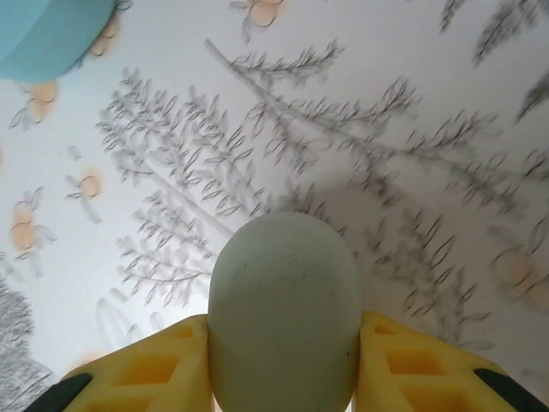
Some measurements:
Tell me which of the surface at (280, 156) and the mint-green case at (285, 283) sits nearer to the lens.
The mint-green case at (285, 283) is nearer.
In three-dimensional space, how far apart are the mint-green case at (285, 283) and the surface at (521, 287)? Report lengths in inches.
Somewhere around 2.5 in.
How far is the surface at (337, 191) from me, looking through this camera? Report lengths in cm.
Depth: 10.0 cm.
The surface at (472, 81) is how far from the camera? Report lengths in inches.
3.5 in, roughly.
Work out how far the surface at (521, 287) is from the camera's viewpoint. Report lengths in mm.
Somewhere near 88 mm.
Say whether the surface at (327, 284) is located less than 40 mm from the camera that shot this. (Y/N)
N.
